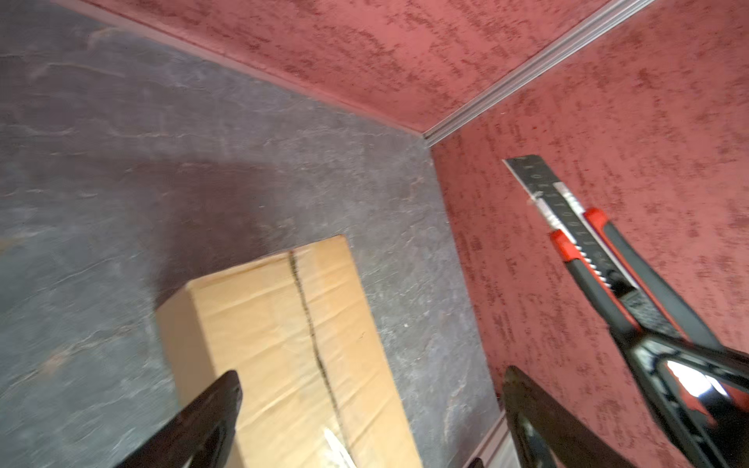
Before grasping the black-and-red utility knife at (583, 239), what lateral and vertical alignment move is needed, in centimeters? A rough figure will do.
right: 13 cm; up: 2 cm

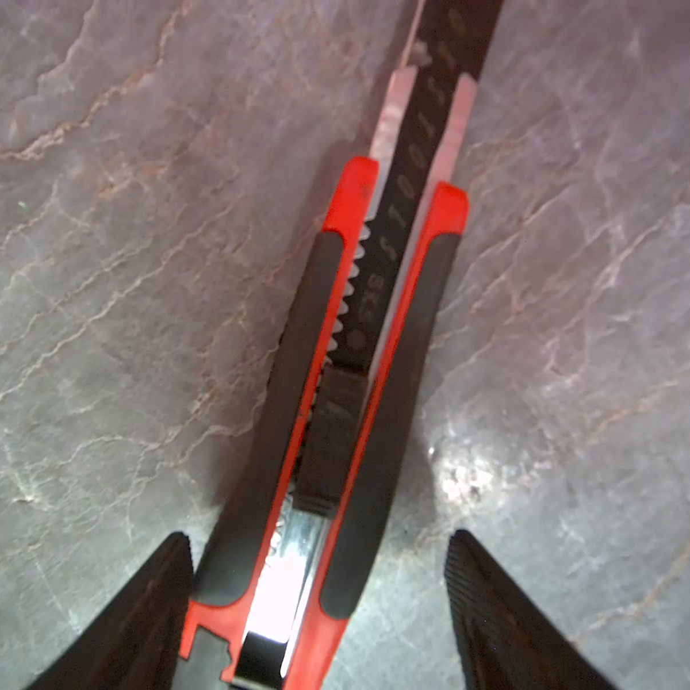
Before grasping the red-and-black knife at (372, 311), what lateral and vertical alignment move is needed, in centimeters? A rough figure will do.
right: 1 cm; up: 5 cm

